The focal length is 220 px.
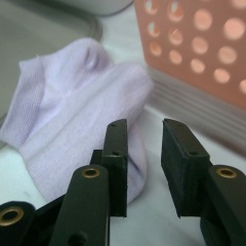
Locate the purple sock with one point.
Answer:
[78,127]

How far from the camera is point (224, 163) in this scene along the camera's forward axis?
0.122m

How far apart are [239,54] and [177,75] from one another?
0.049 metres

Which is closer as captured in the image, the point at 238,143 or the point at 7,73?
the point at 238,143

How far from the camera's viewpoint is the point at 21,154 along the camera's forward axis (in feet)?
0.472

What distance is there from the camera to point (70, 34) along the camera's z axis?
203mm

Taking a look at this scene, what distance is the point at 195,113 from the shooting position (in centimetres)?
14.2

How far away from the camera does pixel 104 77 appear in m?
0.136

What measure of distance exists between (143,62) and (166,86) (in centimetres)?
2.9

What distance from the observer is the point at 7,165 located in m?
0.144

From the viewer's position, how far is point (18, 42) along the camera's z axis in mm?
210

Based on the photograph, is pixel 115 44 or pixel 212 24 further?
pixel 115 44

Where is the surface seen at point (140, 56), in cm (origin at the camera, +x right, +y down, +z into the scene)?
(1.4, -5.2, 17.5)

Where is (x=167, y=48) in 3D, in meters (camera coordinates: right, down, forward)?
(0.027, -0.045, 0.135)

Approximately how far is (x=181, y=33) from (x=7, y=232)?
0.377 feet

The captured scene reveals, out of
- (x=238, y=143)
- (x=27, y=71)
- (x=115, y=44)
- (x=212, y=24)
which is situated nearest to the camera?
(x=212, y=24)

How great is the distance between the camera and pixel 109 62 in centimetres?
16.6
